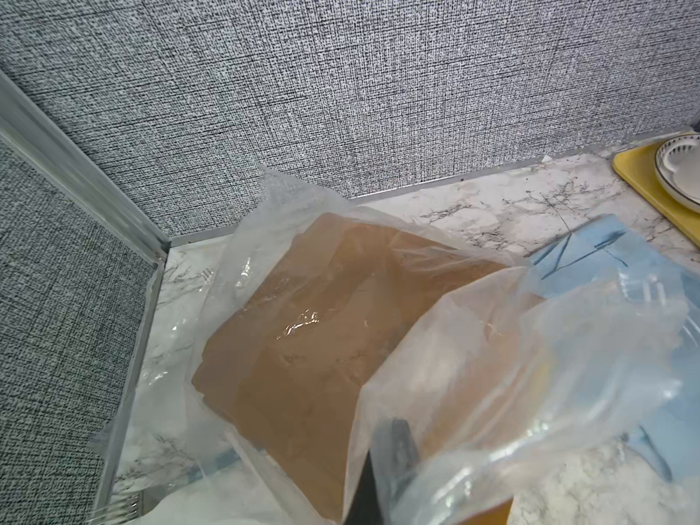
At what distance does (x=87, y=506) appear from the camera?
42.2 cm

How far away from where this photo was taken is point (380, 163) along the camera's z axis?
0.567m

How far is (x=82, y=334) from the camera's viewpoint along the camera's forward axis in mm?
464

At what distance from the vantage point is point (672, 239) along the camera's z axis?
0.411 m

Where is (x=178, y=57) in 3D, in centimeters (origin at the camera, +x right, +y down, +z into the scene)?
(-22.5, -25.7, 42.4)

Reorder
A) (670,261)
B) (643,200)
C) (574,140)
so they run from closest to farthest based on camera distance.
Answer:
(670,261) < (643,200) < (574,140)

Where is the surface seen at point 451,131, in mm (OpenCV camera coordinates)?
(195, -232, 536)

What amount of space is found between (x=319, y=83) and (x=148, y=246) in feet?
1.380

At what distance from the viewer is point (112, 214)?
540mm

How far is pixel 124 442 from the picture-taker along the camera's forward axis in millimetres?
409

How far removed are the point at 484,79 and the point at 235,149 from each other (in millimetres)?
438

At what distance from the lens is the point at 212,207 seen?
1.949 ft

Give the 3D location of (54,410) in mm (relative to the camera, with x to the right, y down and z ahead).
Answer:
(-368, 175, 414)

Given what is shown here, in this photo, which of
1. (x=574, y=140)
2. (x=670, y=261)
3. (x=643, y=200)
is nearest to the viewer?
(x=670, y=261)

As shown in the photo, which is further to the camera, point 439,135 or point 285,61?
point 439,135

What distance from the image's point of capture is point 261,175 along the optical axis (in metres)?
0.562

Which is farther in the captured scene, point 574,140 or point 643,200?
point 574,140

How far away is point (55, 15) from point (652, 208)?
88.7 centimetres

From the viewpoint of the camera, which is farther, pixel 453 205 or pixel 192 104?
pixel 453 205

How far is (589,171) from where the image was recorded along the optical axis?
1.720 ft

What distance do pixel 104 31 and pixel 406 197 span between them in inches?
18.37

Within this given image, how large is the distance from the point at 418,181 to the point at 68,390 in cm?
62.5

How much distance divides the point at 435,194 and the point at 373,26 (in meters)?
0.272
